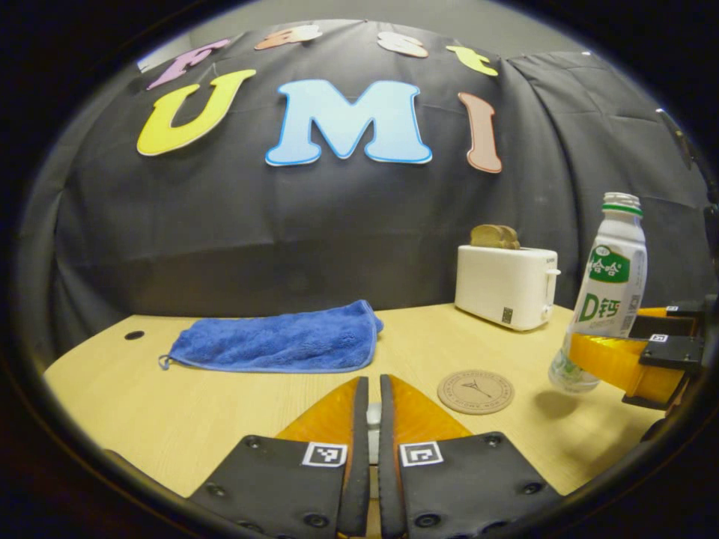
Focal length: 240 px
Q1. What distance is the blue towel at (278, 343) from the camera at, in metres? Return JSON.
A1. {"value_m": 0.355}

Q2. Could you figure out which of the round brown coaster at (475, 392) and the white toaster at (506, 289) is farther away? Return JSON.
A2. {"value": "white toaster"}

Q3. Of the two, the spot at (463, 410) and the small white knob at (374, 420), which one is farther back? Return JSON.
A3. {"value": "spot at (463, 410)"}

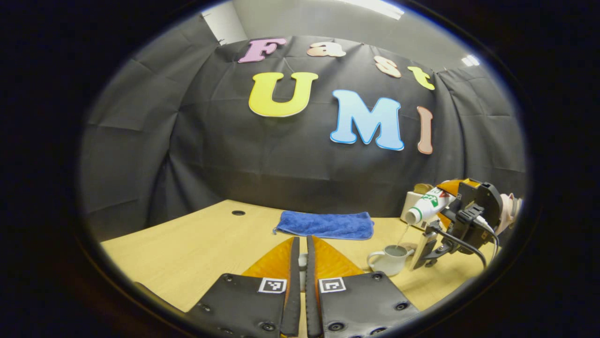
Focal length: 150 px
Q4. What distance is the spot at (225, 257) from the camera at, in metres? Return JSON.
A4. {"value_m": 0.265}

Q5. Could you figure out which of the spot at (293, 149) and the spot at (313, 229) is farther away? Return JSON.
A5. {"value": "spot at (293, 149)"}

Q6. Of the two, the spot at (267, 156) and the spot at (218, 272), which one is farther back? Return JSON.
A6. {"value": "spot at (267, 156)"}

